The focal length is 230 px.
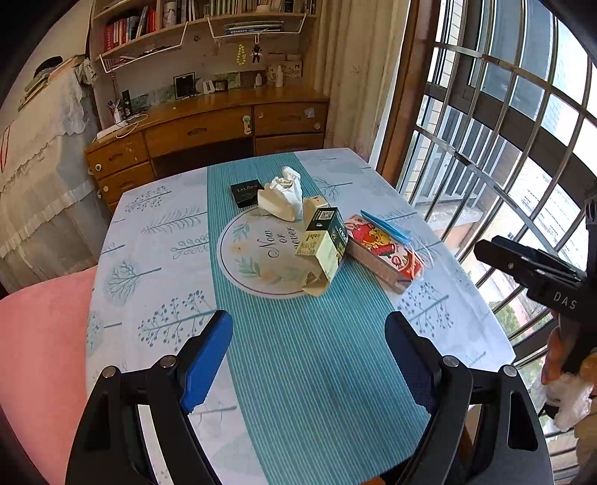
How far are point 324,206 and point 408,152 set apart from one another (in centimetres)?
75.0

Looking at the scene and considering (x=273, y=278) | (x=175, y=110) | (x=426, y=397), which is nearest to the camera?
(x=426, y=397)

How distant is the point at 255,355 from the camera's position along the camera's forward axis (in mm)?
238

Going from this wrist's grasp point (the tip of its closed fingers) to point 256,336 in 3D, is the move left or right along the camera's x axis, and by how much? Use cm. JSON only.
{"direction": "left", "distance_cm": 6.0}

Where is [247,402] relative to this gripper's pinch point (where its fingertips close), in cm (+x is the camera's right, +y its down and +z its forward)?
(-6.3, 12.5, 7.0)

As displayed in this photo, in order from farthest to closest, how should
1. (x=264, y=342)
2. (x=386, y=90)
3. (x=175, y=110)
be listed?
(x=175, y=110), (x=386, y=90), (x=264, y=342)

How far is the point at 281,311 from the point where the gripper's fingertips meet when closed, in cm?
15.4

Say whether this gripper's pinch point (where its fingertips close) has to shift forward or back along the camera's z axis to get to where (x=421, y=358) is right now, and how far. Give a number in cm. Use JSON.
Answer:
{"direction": "back", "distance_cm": 5.7}

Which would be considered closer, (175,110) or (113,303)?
(113,303)

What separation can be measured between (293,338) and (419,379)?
20.0 cm

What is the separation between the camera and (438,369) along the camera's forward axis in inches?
2.57

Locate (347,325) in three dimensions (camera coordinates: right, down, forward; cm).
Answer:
(5.0, 8.9, 27.0)

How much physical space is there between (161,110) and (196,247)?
99.9cm

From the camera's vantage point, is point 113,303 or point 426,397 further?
point 113,303

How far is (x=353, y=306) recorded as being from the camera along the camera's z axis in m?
0.29

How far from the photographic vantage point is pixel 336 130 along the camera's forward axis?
86.1 cm

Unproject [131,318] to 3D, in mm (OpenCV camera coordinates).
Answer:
(-249, 92, 242)

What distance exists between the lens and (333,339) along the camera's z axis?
0.26 meters

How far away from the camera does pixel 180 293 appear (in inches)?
10.96

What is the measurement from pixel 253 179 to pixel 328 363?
394 millimetres

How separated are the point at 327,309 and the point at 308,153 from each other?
443 millimetres

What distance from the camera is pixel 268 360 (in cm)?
23.5

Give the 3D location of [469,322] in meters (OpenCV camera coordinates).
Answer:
(0.249, 0.106, 0.274)

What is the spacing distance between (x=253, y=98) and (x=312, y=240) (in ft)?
2.91

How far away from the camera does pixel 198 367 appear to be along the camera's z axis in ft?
0.24

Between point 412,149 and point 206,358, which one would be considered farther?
point 412,149

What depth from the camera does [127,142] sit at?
661 mm
